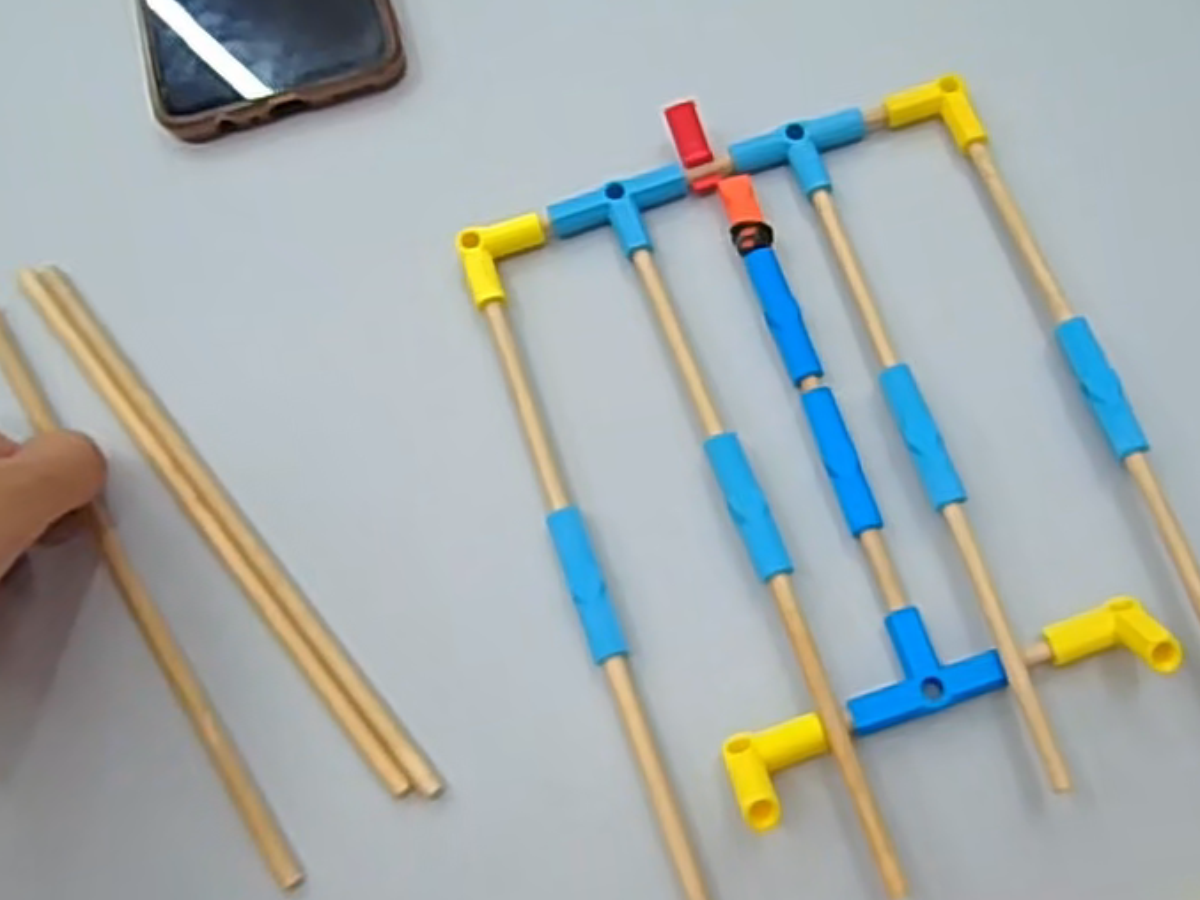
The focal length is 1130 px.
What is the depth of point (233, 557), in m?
0.30
